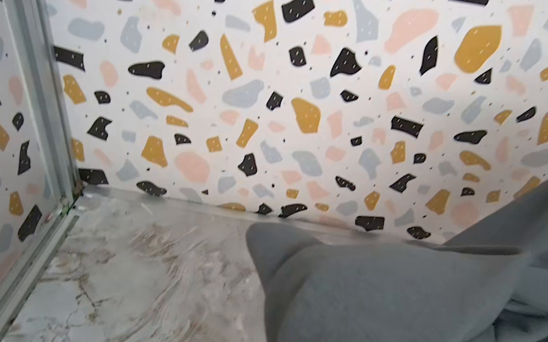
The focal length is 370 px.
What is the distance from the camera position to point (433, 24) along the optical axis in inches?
19.17

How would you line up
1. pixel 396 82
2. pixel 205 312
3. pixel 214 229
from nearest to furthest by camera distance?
1. pixel 205 312
2. pixel 396 82
3. pixel 214 229

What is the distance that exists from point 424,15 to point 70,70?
0.482 m

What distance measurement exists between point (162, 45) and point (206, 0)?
0.277ft

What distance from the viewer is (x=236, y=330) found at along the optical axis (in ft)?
1.559

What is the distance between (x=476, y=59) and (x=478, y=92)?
4.8cm

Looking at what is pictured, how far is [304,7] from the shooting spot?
1.592ft

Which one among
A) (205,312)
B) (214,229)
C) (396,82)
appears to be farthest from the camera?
(214,229)

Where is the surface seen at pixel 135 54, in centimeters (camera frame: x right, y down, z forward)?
(-18.3, -14.5, 52.8)

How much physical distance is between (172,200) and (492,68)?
0.534 metres

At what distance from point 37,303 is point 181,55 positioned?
1.124 ft

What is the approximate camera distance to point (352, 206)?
660mm

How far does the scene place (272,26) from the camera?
1.639 feet

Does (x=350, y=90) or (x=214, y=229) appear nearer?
(x=350, y=90)

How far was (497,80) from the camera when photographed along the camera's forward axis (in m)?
0.521

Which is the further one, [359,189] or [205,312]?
[359,189]

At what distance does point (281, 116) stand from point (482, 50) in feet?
0.969

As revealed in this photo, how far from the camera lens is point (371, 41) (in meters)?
0.503

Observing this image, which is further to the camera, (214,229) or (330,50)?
(214,229)

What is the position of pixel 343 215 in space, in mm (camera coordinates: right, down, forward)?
(131, 80, 674)

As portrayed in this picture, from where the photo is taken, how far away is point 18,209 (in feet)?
1.793

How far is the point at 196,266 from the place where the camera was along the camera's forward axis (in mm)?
542

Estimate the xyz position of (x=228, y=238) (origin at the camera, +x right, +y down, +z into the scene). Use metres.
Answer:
(-0.070, 0.104, 0.596)
